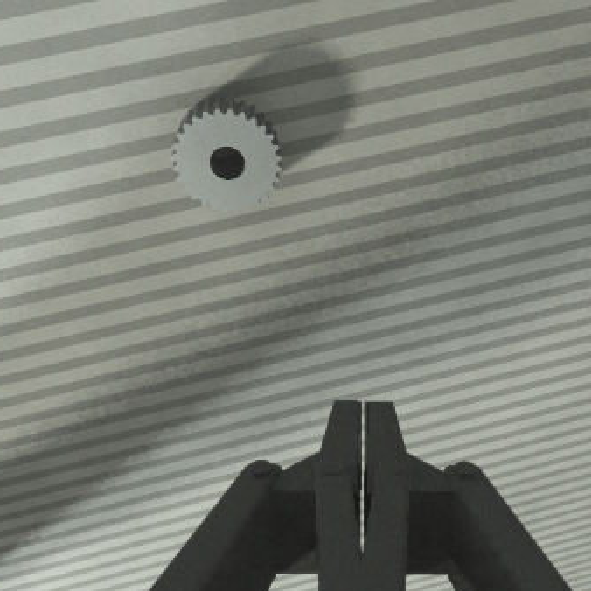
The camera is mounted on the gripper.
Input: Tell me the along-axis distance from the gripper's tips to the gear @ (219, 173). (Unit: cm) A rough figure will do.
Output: 8
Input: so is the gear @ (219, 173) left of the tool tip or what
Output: Yes.
